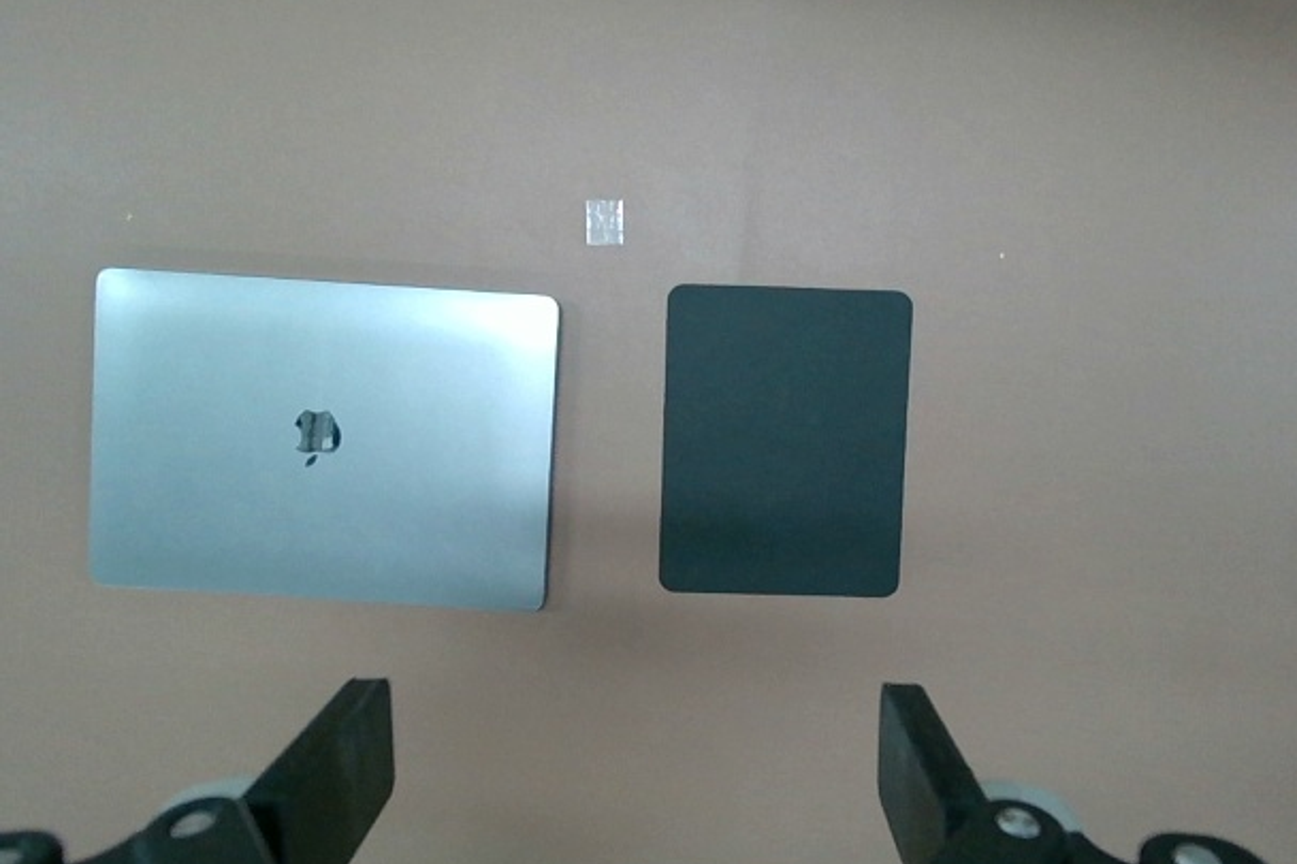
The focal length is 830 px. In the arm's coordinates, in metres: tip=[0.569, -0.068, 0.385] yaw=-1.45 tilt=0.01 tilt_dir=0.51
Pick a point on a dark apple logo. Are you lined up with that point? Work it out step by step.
Dark apple logo: at (321, 434)
Going straight down, the gripper lands at: (676, 433)
Offset right in the image ≈ -0.234 m
Offset up in the image ≈ 0.006 m
Image right, in the arm's axes = (cos(yaw), sin(yaw)) = (cos(-1.45), sin(-1.45)) = (0.121, -0.993)
Image up, in the arm's axes = (-sin(yaw), cos(yaw)) = (0.993, 0.121)
Move = offset right × image right + offset up × image up = -0.234 × (0.121, -0.993) + 0.006 × (0.993, 0.121) = (-0.022, 0.233) m
Target = tip + move = (0.569, -0.068) + (-0.022, 0.233) = (0.547, 0.165) m
Distance to move = √((-0.022)² + 0.233²) = 0.234 m
Lined up (within 0.02 m)? 0.234 ≥ 0.02, so no
